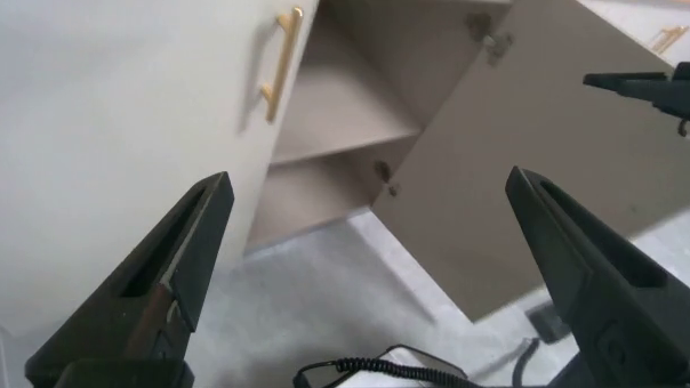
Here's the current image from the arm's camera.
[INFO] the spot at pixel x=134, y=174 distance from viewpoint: 42 centimetres
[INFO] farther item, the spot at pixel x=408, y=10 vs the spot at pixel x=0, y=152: the spot at pixel x=408, y=10
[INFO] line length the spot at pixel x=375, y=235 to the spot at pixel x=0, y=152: 89 centimetres
